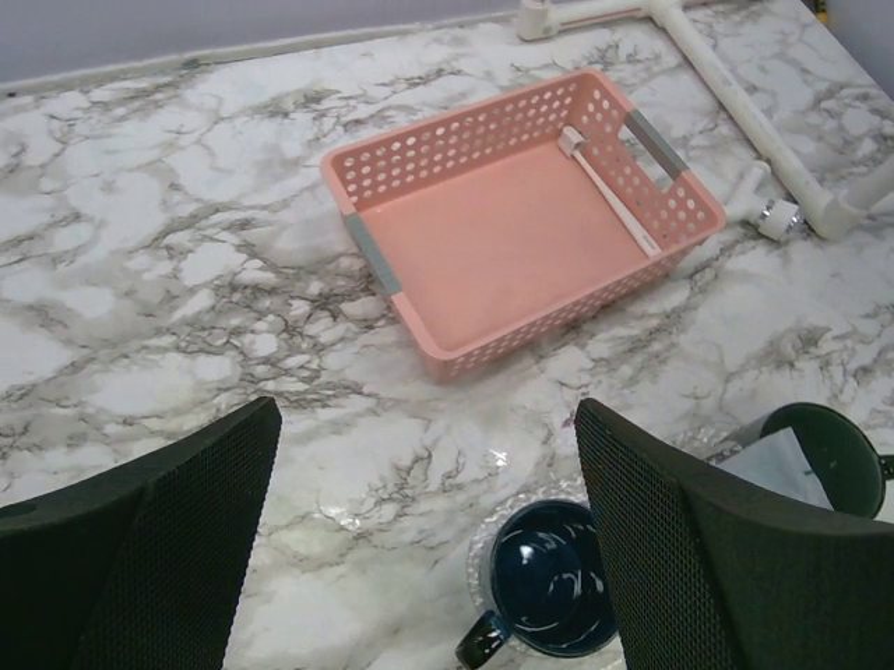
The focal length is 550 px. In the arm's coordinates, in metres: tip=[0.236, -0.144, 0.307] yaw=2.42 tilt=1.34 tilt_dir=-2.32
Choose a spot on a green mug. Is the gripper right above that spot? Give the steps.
Green mug: at (852, 473)
Spot straight below the gripper: (402, 540)
Error right in the image ≈ 0.322 m
Error up in the image ≈ 0.040 m
Image right, in the arm's axes = (cos(yaw), sin(yaw)) = (cos(2.42), sin(2.42)) = (-0.751, 0.661)
Image up, in the arm's axes = (-sin(yaw), cos(yaw)) = (-0.661, -0.751)
Move = error right * image right + error up * image up = 0.322 * (-0.751, 0.661) + 0.040 * (-0.661, -0.751) = (-0.268, 0.183) m
Target = tip + move = (0.236, -0.144) + (-0.268, 0.183) = (-0.032, 0.039) m
Length of the move = sqrt((-0.268)^2 + 0.183^2) = 0.325 m
Lined up (within 0.02 m)? 0.325 >= 0.02, so no
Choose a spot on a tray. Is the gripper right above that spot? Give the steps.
Tray: at (492, 243)
Spot straight below the gripper: (402, 540)
Error right in the image ≈ 0.075 m
Error up in the image ≈ 0.272 m
Image right, in the arm's axes = (cos(yaw), sin(yaw)) = (cos(2.42), sin(2.42)) = (-0.751, 0.661)
Image up, in the arm's axes = (-sin(yaw), cos(yaw)) = (-0.661, -0.751)
Move = error right * image right + error up * image up = 0.075 * (-0.751, 0.661) + 0.272 * (-0.661, -0.751) = (-0.236, -0.155) m
Target = tip + move = (0.236, -0.144) + (-0.236, -0.155) = (0.000, -0.299) m
Length of the move = sqrt((-0.236)^2 + (-0.155)^2) = 0.282 m
Lined up (within 0.02 m)? 0.282 >= 0.02, so no
